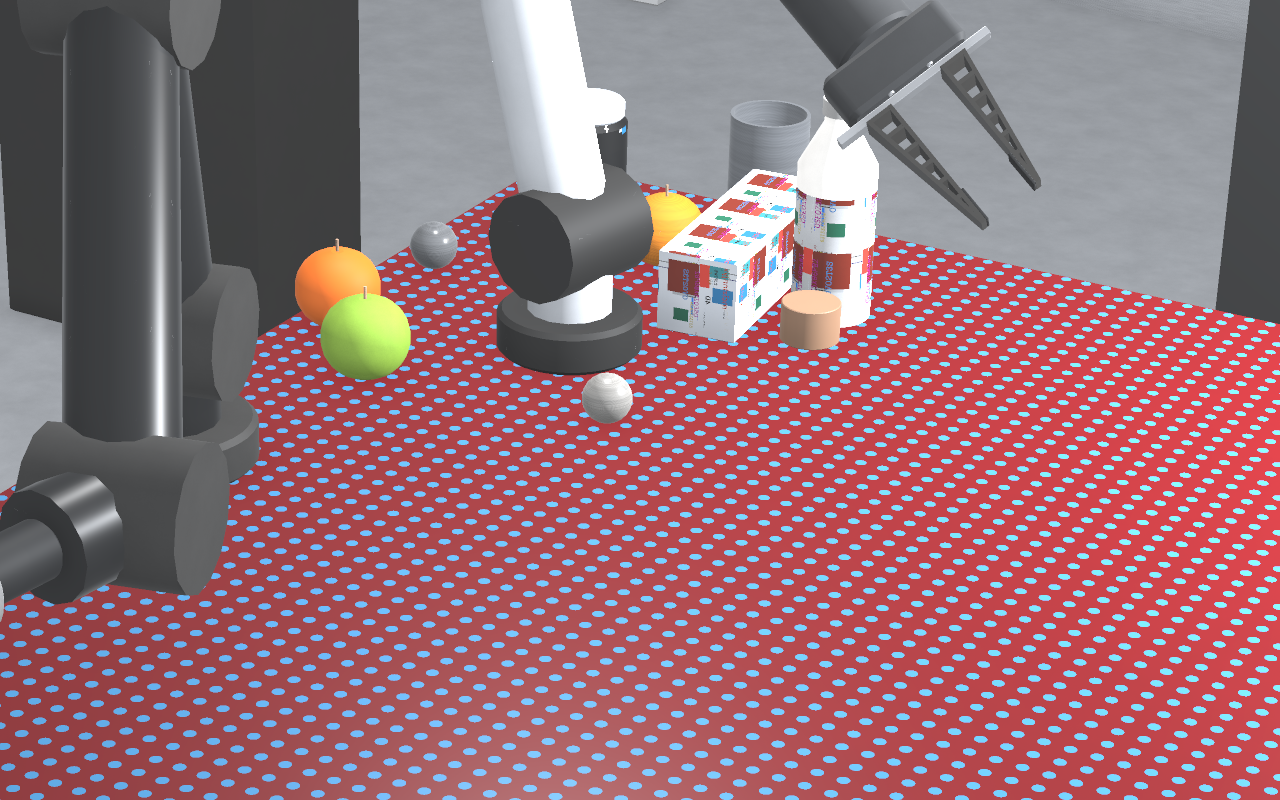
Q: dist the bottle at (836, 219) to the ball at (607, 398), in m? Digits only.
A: 0.28
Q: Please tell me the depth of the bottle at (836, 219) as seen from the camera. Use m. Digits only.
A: 2.60
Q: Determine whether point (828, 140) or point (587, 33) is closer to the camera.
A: point (828, 140)
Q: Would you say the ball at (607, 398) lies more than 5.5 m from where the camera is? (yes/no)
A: No.
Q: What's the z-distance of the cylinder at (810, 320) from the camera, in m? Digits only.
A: 2.59
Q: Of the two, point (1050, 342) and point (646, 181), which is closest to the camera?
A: point (1050, 342)
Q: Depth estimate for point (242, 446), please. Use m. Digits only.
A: 2.35
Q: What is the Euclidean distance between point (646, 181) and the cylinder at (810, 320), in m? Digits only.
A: 2.18
